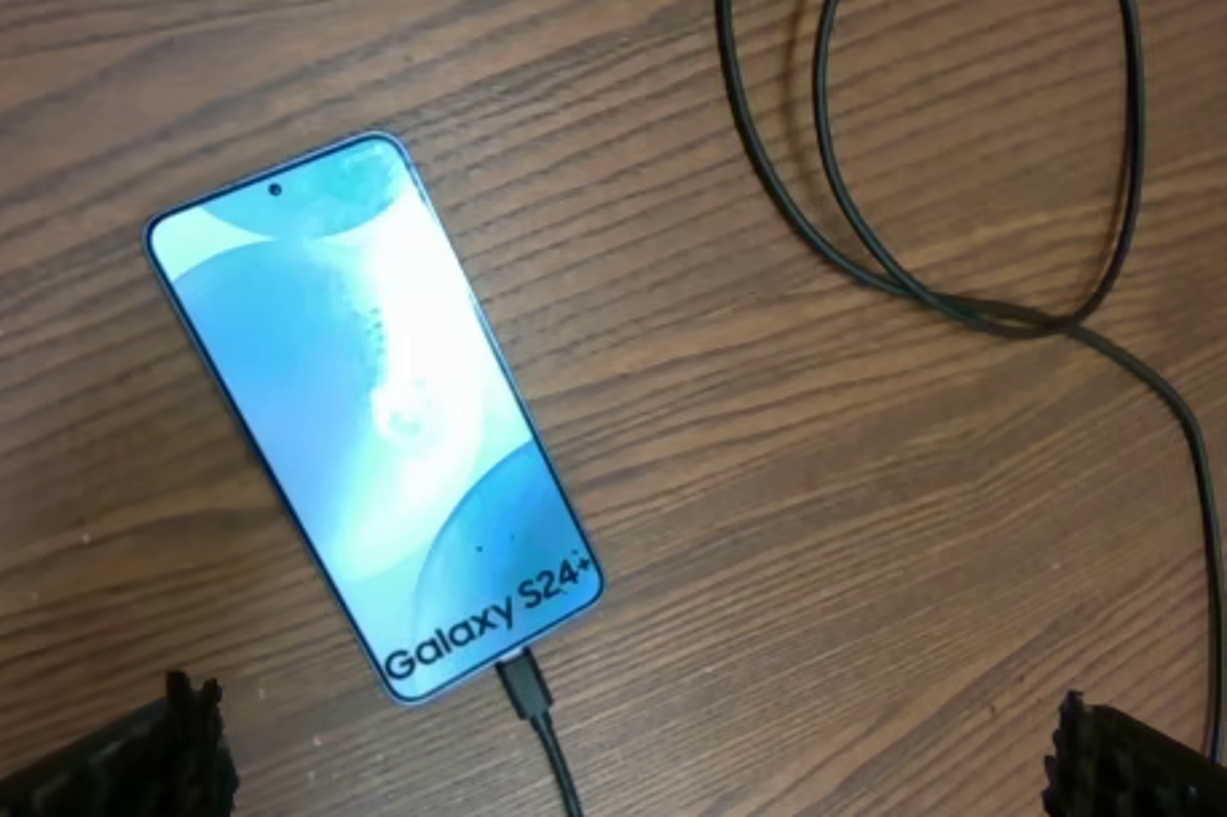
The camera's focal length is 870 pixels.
* **the phone located at (309, 269) tip-to-tip length:** 15.7 cm.
* **width (the phone located at (309, 269)):** 7.3 cm.
* **the phone located at (309, 269) distance to camera:** 24.5 cm.
